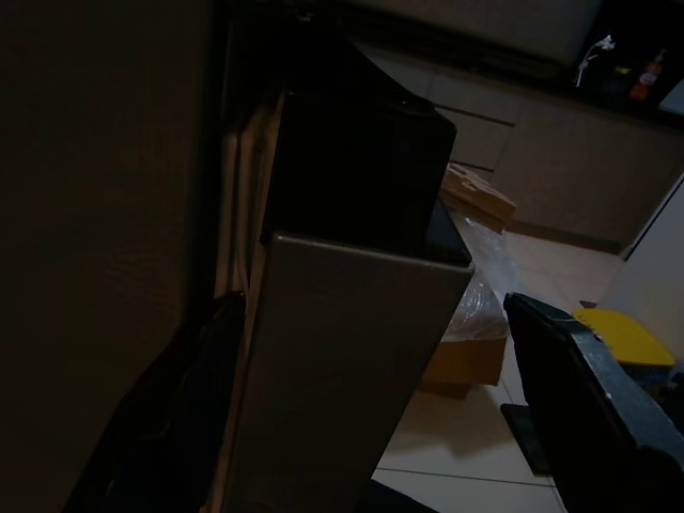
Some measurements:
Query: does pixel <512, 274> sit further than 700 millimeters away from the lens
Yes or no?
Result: yes
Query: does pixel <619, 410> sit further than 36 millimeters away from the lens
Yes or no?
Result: yes
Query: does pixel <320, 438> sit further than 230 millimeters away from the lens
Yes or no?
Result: no
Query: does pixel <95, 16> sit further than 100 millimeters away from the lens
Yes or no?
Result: no
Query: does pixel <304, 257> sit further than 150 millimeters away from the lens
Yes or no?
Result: no
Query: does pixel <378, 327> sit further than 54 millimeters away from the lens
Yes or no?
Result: yes
